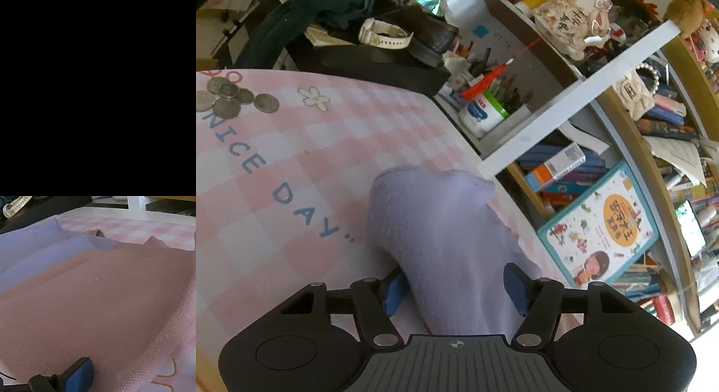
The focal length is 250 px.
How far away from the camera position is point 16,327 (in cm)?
20.0

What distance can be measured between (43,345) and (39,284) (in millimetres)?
87

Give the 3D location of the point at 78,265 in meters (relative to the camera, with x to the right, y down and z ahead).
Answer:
(-0.021, -0.030, 0.264)

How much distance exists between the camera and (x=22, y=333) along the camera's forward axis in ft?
0.630

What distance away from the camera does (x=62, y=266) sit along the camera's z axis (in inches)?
10.70

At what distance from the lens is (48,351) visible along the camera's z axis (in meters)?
0.169

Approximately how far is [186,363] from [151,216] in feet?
1.290

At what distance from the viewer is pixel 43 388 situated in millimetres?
84

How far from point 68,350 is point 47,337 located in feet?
0.083

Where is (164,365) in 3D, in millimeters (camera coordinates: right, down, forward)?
(43, 48, 157)

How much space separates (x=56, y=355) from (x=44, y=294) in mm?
80

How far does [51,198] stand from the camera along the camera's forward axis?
652mm

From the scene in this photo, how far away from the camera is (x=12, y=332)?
0.648ft

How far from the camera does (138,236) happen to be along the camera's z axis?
39.7cm

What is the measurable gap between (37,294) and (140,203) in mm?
408

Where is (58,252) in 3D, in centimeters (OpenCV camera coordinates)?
(-4.7, -4.8, 28.8)

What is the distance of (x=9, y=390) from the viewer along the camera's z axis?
8.5 centimetres
